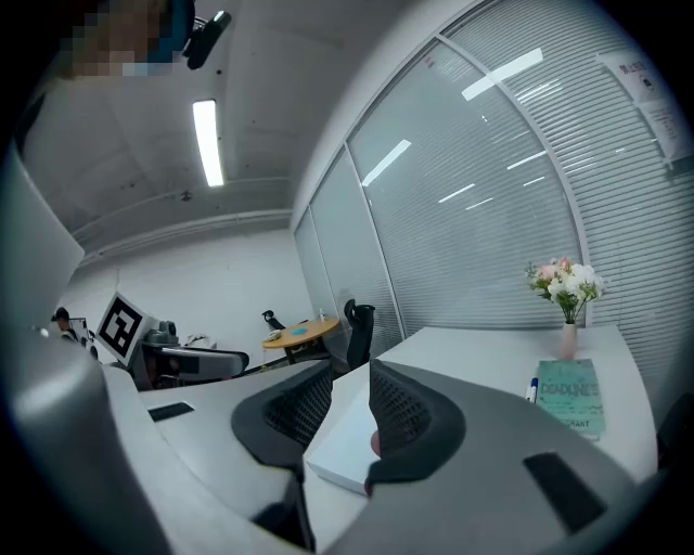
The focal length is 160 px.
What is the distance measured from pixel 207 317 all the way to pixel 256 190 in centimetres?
267.2

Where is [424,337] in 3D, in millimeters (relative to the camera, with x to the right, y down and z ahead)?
(449, 335, 886)

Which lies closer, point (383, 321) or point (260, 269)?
point (383, 321)

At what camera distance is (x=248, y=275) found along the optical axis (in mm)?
2905

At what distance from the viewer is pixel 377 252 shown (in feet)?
4.258

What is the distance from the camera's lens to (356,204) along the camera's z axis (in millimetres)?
1384

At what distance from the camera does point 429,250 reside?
0.917m

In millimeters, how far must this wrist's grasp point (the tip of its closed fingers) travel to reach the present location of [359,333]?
1004

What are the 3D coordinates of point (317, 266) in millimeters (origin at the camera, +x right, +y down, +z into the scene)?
(-471, -222, 2492)

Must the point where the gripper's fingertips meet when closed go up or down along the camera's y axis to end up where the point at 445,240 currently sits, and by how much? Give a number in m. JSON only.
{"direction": "up", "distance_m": 0.277}

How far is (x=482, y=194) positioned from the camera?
1.941 feet

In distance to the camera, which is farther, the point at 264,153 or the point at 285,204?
the point at 285,204

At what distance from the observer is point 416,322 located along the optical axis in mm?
1115

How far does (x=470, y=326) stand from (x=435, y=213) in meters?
0.669

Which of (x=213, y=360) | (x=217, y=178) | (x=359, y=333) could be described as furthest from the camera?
(x=217, y=178)

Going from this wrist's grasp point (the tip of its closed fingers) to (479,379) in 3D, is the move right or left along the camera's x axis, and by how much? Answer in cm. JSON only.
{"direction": "right", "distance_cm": 45.0}

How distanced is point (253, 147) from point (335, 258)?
241.4 cm

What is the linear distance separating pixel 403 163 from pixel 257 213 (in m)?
2.715

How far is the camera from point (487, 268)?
658mm

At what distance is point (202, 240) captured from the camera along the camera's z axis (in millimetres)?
2610

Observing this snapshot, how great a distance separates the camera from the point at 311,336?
1638 millimetres

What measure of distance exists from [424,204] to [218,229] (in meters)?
3.662

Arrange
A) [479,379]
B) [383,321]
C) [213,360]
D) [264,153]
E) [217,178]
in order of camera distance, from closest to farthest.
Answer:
[213,360] < [479,379] < [383,321] < [217,178] < [264,153]

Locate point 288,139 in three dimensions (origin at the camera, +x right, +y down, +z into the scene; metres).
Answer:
(-0.974, -2.345, 2.144)

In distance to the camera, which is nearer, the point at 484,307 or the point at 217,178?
the point at 484,307

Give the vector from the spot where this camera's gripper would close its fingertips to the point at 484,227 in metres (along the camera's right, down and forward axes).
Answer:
(0.653, -0.307, 0.522)

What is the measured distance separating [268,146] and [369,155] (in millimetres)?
2230
